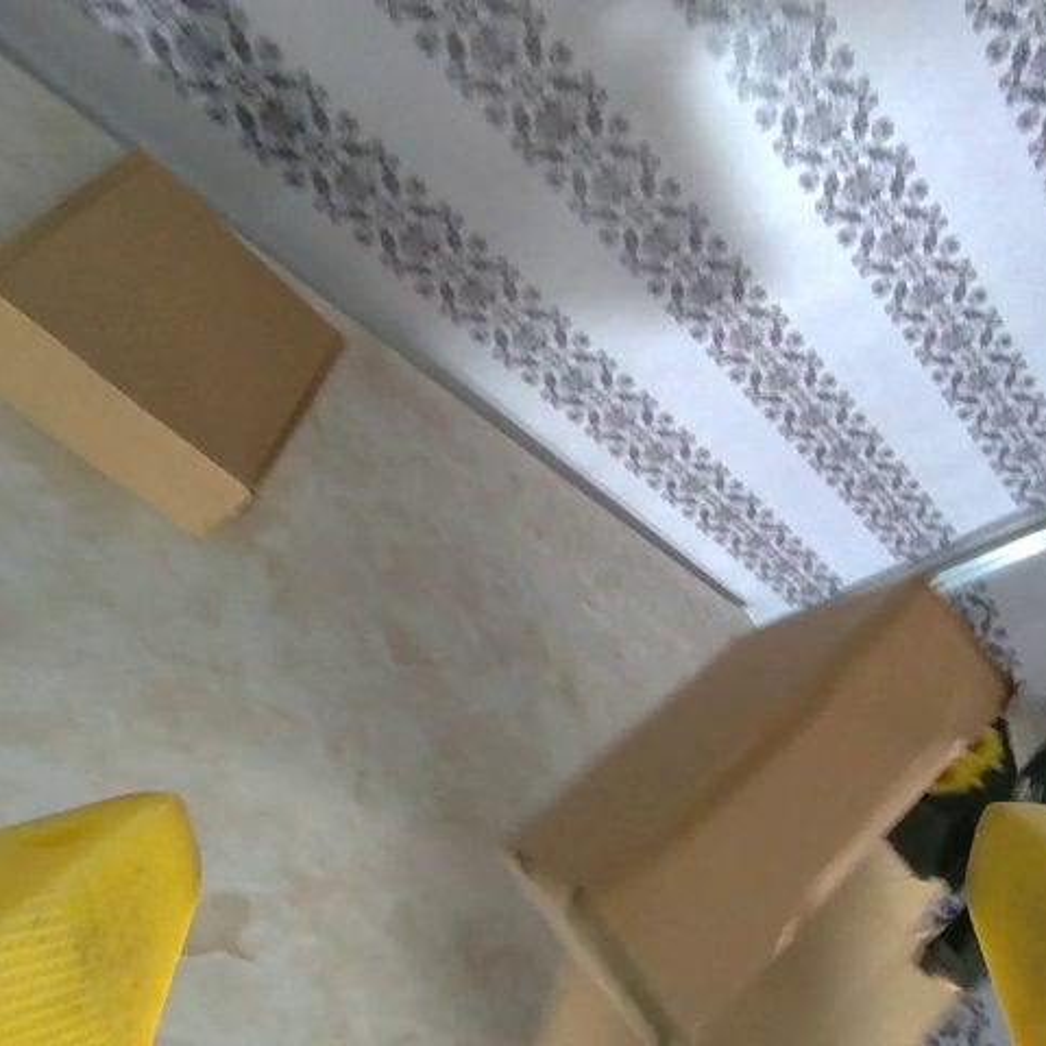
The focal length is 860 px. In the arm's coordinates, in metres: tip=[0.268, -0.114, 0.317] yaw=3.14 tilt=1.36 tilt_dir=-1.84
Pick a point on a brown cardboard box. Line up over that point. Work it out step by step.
Brown cardboard box: pixel (123, 321)
Spot straight below the gripper: left of the picture
Gap right in the picture ≈ -0.040 m, ignoring height (the point only appears right of the landing spot because of the viewpoint)
Gap up in the picture ≈ 0.310 m
Picture right, in the arm's axes = (cos(yaw), sin(yaw)) = (cos(3.14), sin(3.14)) = (-1.000, 0.002)
Picture up, in the arm's axes = (-sin(yaw), cos(yaw)) = (-0.002, -1.000)
Move = gap right × picture right + gap up × picture up = -0.040 × (-1.000, 0.002) + 0.310 × (-0.002, -1.000) = (0.039, -0.310) m
Goal = tip + move = (0.268, -0.114) + (0.039, -0.310) = (0.307, -0.424) m
Distance to move = √(0.039² + (-0.310)²) = 0.312 m
Lined up already (within 0.02 m)? 0.312 ≥ 0.02, so no
